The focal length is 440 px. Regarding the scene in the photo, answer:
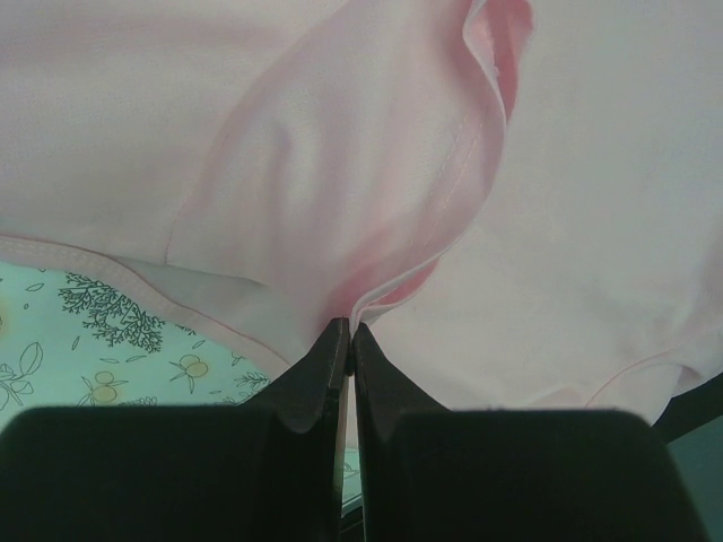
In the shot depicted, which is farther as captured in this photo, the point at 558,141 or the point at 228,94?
the point at 558,141

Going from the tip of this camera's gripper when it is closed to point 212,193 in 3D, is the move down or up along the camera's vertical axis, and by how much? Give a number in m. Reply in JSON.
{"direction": "up", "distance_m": 0.050}

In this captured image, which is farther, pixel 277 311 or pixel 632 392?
pixel 632 392

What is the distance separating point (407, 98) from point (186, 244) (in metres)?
0.106

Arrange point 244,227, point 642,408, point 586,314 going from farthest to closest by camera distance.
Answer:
1. point 642,408
2. point 586,314
3. point 244,227

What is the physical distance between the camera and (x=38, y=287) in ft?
0.616

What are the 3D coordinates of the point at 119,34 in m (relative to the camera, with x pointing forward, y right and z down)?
(0.148, -0.079, -0.081)

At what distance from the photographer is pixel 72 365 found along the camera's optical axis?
21.0 centimetres

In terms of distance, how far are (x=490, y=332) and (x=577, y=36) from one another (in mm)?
145

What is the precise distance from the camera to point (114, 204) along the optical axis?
0.566 ft

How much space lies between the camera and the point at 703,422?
1.068 feet

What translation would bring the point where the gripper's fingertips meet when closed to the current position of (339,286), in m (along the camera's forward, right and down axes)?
(0.046, -0.004, -0.013)

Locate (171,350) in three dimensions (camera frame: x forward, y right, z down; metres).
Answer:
(0.215, -0.088, 0.037)

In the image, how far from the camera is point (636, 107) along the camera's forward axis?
0.194m

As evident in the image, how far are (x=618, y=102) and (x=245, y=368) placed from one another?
21.4 centimetres

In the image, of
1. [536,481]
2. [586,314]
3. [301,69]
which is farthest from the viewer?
[586,314]

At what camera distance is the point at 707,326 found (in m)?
0.259

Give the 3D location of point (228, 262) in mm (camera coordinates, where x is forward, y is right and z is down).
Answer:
(190, -53, -5)

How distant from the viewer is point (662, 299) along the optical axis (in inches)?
10.03

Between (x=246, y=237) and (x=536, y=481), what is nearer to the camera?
(x=536, y=481)

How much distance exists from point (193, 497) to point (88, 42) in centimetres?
17.0

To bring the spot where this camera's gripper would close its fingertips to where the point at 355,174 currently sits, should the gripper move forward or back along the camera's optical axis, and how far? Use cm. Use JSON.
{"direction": "forward", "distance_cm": 2.9}

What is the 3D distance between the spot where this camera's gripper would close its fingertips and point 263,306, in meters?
0.070

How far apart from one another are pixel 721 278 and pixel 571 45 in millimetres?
177

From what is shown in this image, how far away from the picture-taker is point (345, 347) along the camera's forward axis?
0.382ft

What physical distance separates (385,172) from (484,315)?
0.335 ft

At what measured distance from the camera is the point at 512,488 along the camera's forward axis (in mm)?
30
